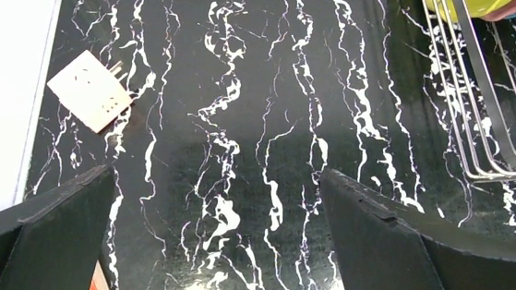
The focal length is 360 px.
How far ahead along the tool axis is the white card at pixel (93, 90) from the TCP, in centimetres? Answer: 20.7 cm
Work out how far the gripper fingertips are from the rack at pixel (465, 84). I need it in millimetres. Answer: 354 mm
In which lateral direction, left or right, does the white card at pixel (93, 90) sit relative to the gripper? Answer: left
